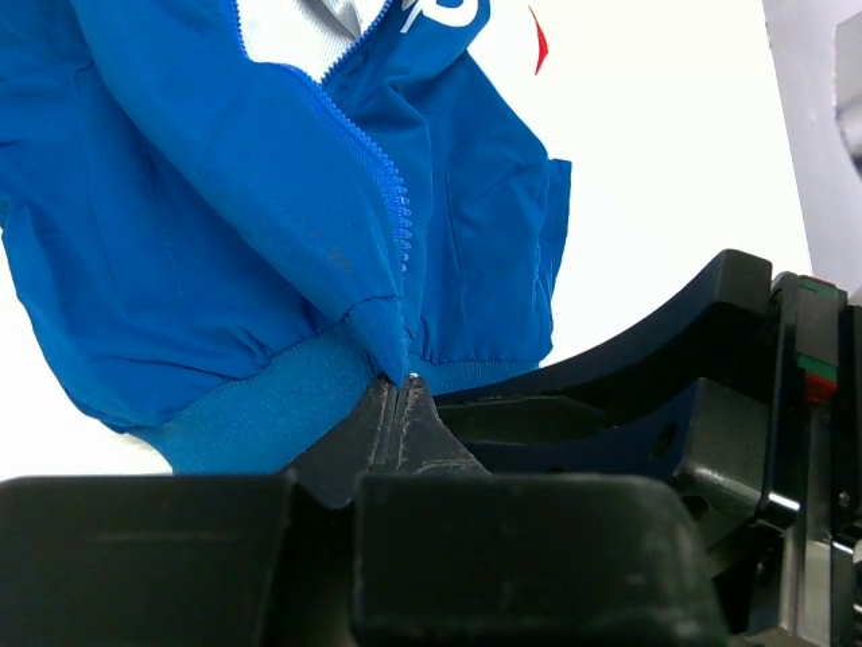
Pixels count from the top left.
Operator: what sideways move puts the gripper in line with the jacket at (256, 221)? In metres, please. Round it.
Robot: 0.05 to the left
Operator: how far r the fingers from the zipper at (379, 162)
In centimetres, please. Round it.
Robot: 8
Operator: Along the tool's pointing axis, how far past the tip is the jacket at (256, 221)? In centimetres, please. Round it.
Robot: 5
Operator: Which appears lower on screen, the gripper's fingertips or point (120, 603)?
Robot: point (120, 603)
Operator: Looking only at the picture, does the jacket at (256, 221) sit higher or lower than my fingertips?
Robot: higher
